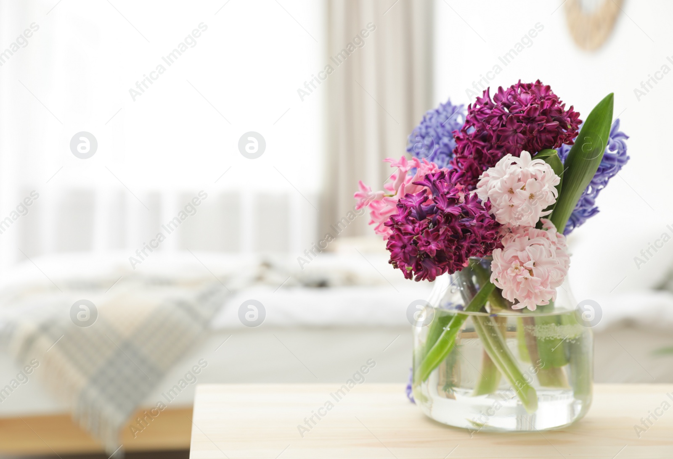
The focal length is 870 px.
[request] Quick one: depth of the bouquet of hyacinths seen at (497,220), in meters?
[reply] Somewhere near 0.667 meters.
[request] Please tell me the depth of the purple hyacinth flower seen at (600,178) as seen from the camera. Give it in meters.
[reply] Depth: 0.718 meters.
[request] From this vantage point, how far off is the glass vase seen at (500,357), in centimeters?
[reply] Depth: 69.4 centimeters.
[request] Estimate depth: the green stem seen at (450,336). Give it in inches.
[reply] It's about 27.9 inches away.
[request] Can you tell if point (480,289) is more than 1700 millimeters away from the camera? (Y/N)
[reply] N
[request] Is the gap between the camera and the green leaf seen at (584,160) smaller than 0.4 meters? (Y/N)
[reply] N
